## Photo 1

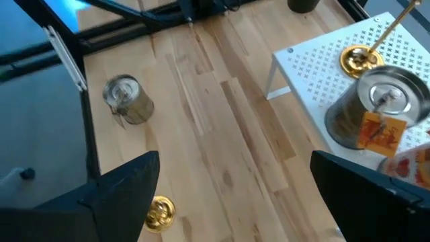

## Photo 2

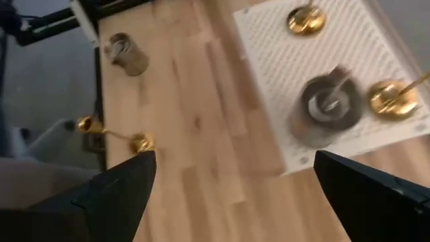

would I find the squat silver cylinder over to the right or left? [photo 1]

left

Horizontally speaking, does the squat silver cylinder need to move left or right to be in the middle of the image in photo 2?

left

